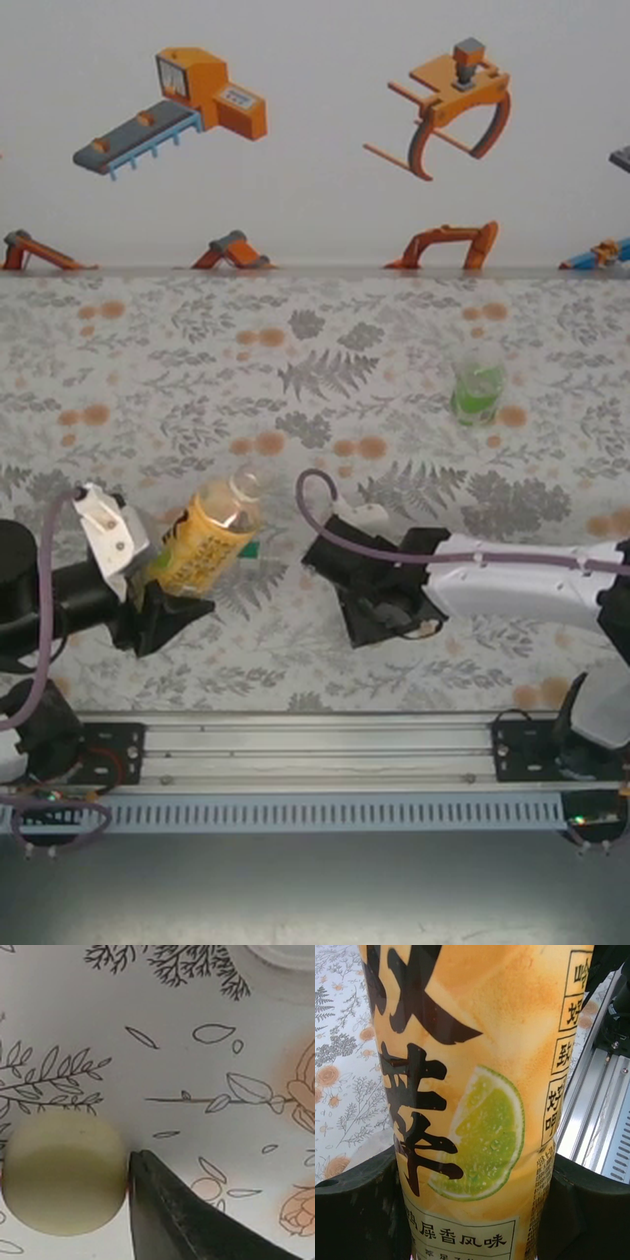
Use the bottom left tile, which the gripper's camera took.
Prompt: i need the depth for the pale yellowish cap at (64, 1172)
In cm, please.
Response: 13.6 centimetres.

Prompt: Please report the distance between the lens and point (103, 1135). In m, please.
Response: 0.140 metres.

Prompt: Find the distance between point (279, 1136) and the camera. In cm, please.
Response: 15.0 centimetres.

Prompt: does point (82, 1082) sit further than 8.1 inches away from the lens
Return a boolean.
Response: False

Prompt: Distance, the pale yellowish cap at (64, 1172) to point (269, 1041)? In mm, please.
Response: 53 millimetres.

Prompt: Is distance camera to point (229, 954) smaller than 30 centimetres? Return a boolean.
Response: True

